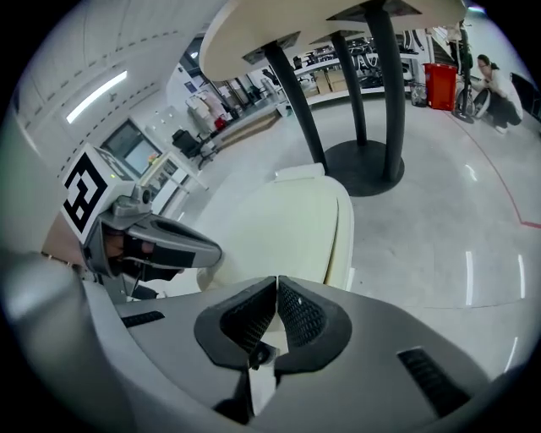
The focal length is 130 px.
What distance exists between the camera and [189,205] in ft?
6.04

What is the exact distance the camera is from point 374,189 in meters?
0.56

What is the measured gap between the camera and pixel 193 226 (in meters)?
1.35

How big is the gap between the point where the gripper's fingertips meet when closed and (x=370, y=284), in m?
0.50

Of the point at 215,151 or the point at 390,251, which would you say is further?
the point at 215,151

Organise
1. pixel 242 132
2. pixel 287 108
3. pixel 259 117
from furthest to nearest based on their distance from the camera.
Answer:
pixel 242 132 → pixel 259 117 → pixel 287 108

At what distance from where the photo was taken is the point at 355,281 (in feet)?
1.36

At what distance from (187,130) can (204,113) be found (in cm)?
122.9

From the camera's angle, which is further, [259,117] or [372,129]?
[259,117]

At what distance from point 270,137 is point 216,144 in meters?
2.82

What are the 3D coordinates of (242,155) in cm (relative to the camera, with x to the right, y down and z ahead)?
(-51.9, -94.4, 183.2)

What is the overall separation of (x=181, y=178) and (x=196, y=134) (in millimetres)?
1378

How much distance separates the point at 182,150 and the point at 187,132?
0.50 meters

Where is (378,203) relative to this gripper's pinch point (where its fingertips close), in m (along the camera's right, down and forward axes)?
(0.503, -0.114, 0.413)

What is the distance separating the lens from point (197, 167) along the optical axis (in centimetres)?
304.5

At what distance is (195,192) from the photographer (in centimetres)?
204.5

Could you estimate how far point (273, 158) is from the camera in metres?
1.25

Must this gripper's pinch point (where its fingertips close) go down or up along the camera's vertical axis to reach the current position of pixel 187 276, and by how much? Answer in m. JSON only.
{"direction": "down", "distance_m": 0.489}

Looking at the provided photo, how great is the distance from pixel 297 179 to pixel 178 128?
407.2 centimetres

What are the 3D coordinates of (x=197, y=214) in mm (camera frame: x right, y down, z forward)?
(-992, -21, 1467)

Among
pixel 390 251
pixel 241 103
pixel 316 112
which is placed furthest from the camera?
pixel 241 103

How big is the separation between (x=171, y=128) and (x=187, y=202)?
2.29m

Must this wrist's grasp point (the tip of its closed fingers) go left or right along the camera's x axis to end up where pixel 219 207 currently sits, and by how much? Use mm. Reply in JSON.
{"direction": "left", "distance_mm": 572}

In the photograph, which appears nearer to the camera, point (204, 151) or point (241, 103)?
point (204, 151)

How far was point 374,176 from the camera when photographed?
58.8cm

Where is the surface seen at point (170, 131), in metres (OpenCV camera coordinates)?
(-2.670, -2.145, 2.326)

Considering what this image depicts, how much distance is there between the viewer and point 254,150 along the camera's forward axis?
5.535 feet
